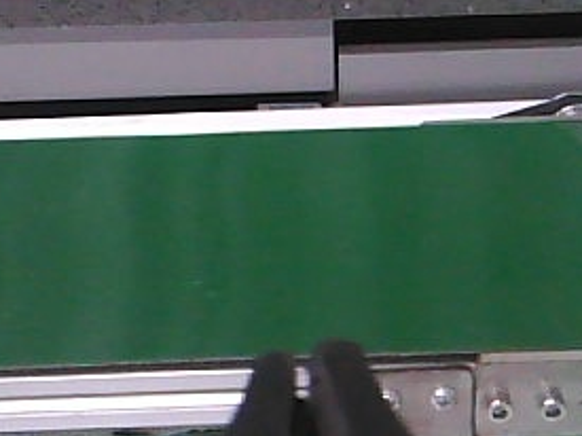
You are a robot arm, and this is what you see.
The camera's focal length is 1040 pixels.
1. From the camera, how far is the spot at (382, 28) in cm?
60.5 centimeters.
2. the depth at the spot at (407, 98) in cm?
62.1 centimeters.
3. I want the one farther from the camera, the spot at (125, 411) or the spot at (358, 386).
The spot at (125, 411).
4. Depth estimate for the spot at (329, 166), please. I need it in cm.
40.3 centimeters.
